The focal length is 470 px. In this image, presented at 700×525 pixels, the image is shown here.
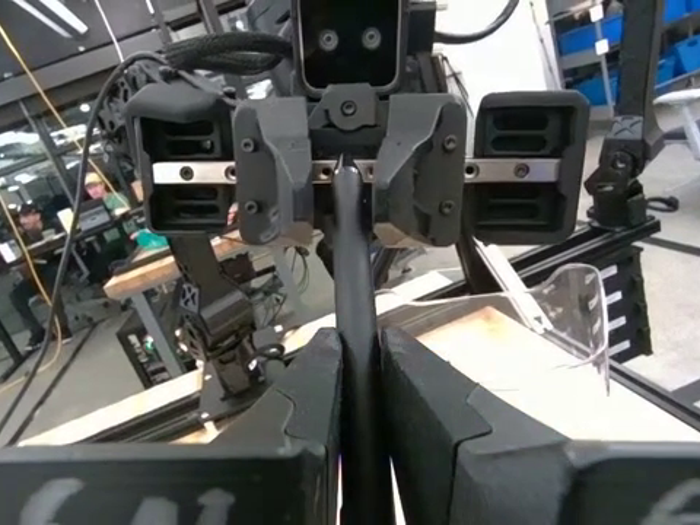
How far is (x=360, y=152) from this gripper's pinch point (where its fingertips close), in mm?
109

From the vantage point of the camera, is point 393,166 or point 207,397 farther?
point 207,397

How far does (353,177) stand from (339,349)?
0.052 meters

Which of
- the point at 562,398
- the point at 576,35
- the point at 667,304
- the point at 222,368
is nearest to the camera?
the point at 562,398

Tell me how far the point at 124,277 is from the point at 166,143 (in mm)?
1751

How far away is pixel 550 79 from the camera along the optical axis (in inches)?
177.29

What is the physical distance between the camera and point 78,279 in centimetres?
412.8

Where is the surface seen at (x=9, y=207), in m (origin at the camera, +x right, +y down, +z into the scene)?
(-2.922, -0.471, 3.806)

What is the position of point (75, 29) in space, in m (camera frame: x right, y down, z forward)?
(-2.236, -1.892, 3.657)

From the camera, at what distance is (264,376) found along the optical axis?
64.0 centimetres

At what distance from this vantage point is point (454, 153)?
0.607ft

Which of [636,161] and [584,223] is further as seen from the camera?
[584,223]

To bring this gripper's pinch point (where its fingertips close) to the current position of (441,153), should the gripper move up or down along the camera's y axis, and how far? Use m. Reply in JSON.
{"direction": "up", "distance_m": 0.062}

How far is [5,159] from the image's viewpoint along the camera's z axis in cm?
374.2

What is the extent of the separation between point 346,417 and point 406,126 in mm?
114

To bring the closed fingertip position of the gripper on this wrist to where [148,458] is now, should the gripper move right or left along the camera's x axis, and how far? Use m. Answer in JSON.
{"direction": "left", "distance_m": 0.016}

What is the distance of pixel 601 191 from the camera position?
27.81 inches

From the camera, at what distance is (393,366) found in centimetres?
9.0

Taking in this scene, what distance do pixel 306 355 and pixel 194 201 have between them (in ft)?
0.488

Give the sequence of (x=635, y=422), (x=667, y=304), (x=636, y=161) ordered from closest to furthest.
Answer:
1. (x=635, y=422)
2. (x=636, y=161)
3. (x=667, y=304)

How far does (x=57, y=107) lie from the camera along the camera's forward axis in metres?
3.770

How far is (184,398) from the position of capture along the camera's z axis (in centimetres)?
67.8

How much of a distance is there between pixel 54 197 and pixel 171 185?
4461 millimetres

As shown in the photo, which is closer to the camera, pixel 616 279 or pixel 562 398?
pixel 562 398

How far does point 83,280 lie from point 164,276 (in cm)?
292.2

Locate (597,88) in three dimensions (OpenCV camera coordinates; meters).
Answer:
(2.215, -1.572, 4.429)

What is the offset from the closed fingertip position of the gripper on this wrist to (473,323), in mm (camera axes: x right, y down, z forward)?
(164, 62, 548)
